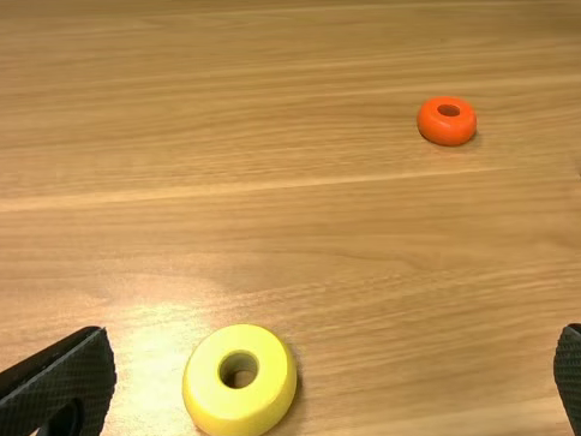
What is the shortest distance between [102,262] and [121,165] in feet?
0.281

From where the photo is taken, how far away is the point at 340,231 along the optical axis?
28.2cm

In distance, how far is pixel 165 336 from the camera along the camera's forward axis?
238 millimetres

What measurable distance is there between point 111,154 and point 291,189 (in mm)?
133

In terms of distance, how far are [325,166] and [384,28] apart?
23.4 centimetres

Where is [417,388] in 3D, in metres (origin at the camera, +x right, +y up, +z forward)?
(0.058, -0.077, 0.213)

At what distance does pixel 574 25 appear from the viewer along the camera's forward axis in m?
0.476

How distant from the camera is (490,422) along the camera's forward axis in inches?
7.91

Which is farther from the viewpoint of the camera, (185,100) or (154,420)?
(185,100)

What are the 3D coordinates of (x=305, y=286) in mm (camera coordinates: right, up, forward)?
(8, -36, 255)

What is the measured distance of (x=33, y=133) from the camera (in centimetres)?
35.9

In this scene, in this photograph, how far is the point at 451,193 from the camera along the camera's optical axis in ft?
0.984

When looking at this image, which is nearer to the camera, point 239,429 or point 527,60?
point 239,429

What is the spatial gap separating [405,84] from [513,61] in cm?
11.8

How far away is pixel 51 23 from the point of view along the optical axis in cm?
49.4

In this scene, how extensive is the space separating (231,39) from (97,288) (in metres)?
0.297

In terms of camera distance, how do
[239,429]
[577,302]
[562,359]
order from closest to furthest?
[562,359]
[239,429]
[577,302]

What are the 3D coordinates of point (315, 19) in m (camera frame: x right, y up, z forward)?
(0.026, 0.212, 0.490)

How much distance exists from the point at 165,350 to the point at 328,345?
0.256 ft

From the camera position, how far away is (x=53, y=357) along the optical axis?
74 mm

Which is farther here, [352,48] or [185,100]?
[352,48]

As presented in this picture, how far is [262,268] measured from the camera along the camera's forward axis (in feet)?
0.867

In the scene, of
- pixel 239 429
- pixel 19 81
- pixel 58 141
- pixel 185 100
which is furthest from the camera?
pixel 19 81
